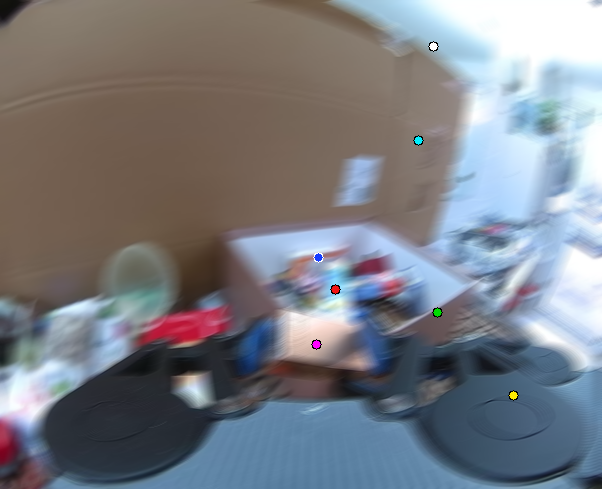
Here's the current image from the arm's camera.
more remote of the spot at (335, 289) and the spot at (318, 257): The spot at (318, 257).
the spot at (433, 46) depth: 1.782 metres.
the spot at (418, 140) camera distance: 0.555 metres.
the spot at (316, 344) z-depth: 0.136 metres.
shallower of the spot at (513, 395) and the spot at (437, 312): The spot at (513, 395).
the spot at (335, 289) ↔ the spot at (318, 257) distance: 0.119 metres.
